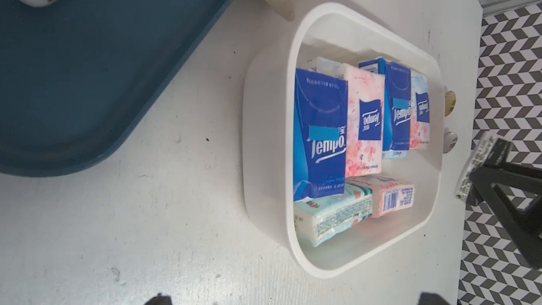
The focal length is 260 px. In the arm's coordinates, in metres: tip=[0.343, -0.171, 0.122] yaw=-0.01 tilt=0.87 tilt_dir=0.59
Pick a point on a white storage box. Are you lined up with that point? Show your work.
White storage box: pixel (337, 34)
Spot straight below the gripper: (166, 229)
Gap right in the image ~ 0.099 m
Gap up in the image ~ 0.123 m
Image right, in the arm's axes = (cos(yaw), sin(yaw)) = (cos(-0.01), sin(-0.01)) = (1.000, -0.010)
Image up, in the arm's axes = (-sin(yaw), cos(yaw)) = (0.010, 1.000)
Move = gap right * image right + gap up * image up = 0.099 * (1.000, -0.010) + 0.123 * (0.010, 1.000) = (0.100, 0.122) m
New position = tip + move = (0.343, -0.171) + (0.100, 0.122) = (0.443, -0.049) m
Distance to move = sqrt(0.100**2 + 0.122**2) = 0.158 m
Lined up (within 0.02 m)? 0.158 >= 0.02, so no
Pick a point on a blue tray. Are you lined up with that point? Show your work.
Blue tray: pixel (24, 87)
Spot straight below the gripper: (166, 229)
Gap right in the image ~ -0.064 m
Gap up in the image ~ 0.074 m
Image right, in the arm's axes = (cos(yaw), sin(yaw)) = (cos(-0.01), sin(-0.01)) = (1.000, -0.010)
Image up, in the arm's axes = (-sin(yaw), cos(yaw)) = (0.010, 1.000)
Move = gap right * image right + gap up * image up = -0.064 * (1.000, -0.010) + 0.074 * (0.010, 1.000) = (-0.063, 0.075) m
New position = tip + move = (0.343, -0.171) + (-0.063, 0.075) = (0.280, -0.096) m
Distance to move = sqrt((-0.063)**2 + 0.075**2) = 0.098 m
Lined up (within 0.02 m)? 0.098 >= 0.02, so no
